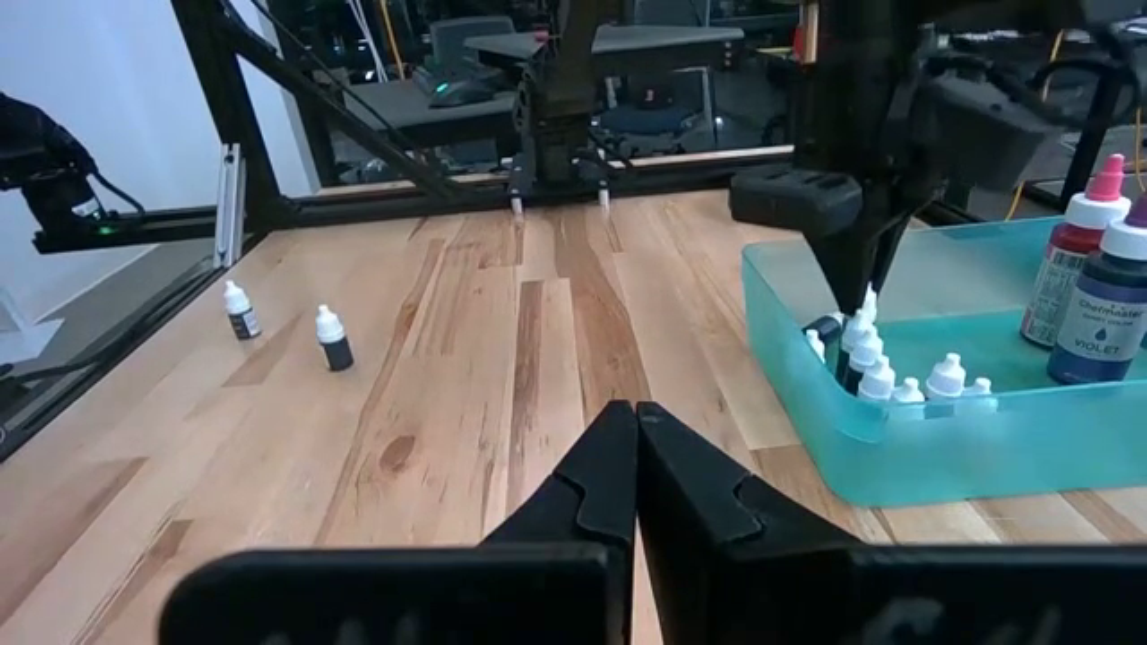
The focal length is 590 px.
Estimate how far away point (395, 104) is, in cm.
115.6
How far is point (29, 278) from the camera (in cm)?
207.6
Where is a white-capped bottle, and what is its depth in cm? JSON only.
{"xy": [241, 312], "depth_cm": 46.9}
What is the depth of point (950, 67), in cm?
28.7
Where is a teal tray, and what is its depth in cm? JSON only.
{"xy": [1052, 438], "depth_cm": 25.8}
